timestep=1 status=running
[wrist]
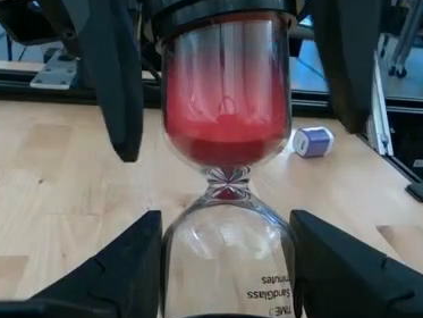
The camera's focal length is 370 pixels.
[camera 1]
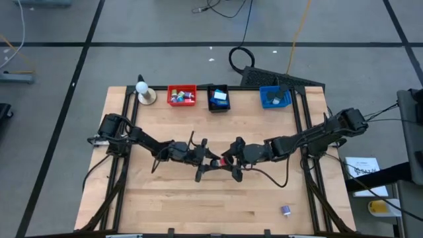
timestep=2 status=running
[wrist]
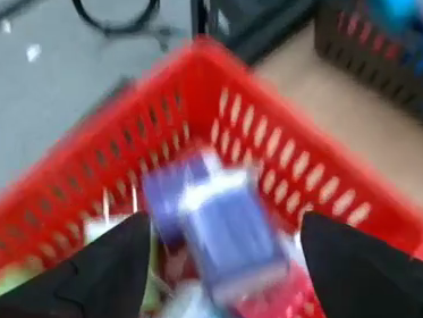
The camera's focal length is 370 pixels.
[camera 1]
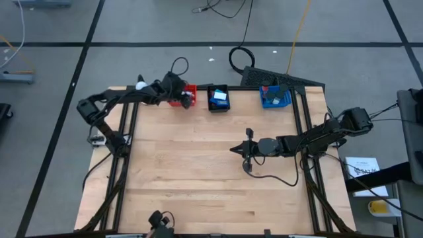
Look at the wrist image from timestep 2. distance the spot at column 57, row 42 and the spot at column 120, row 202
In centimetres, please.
116

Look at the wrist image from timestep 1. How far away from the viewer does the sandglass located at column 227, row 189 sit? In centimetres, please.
9

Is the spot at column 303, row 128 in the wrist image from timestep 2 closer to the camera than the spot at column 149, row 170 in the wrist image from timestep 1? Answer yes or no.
yes

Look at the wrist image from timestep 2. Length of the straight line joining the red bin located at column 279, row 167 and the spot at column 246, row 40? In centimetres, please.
8

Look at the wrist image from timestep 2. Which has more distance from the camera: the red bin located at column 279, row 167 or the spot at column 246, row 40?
spot at column 246, row 40

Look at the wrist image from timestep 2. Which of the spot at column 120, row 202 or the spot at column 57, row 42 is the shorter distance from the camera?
spot at column 120, row 202

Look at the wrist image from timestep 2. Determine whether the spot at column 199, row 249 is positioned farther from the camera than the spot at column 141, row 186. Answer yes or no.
no

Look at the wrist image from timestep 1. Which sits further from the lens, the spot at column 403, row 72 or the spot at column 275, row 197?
spot at column 403, row 72

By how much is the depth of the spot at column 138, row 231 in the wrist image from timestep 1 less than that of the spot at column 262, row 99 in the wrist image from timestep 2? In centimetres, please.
5

